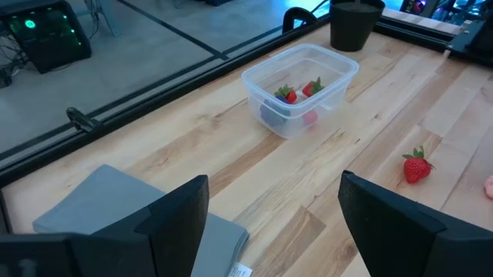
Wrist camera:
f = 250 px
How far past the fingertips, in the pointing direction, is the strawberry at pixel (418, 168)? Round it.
Projected onto the approach axis, the distance from the fingertips to the strawberry at pixel (418, 168) comes to 8 in.
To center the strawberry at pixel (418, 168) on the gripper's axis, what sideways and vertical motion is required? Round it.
To center the strawberry at pixel (418, 168) on the tool axis, the gripper moves 9 in to the right and 4 in down.
